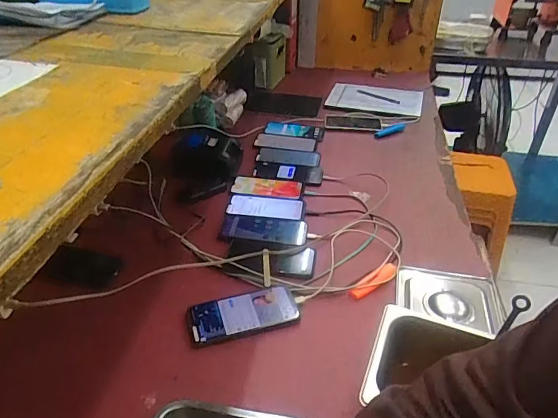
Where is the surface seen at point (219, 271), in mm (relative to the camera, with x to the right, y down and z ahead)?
(-105, 111, 775)

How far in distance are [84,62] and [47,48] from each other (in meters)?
0.071

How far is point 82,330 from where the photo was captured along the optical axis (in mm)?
609

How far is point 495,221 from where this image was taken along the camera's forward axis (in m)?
1.564

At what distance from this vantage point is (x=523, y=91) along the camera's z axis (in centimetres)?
226.6

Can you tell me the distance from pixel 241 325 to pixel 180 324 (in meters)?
0.095

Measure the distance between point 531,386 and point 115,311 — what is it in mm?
541

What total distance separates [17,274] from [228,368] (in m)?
0.486

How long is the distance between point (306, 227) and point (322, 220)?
0.193 feet

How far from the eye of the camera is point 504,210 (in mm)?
1548

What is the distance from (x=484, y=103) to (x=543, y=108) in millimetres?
646

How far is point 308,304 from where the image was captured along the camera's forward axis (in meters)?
0.728

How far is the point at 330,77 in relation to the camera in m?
1.595

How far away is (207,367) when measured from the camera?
2.075 ft

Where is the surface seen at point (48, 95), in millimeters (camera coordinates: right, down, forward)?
(-179, -88, 337)

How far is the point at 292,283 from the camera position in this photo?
762 mm

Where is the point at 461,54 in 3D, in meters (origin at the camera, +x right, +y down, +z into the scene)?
(0.697, -0.590, 1.705)

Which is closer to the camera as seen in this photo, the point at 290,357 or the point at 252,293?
the point at 290,357

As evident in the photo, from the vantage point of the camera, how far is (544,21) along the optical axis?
1.891m

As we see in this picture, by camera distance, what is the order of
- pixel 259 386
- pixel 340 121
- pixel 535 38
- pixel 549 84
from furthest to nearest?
pixel 549 84, pixel 535 38, pixel 340 121, pixel 259 386

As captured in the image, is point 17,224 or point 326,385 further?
point 326,385

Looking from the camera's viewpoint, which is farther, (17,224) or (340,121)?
(340,121)

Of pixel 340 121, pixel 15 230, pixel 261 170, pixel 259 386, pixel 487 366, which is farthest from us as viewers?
pixel 340 121
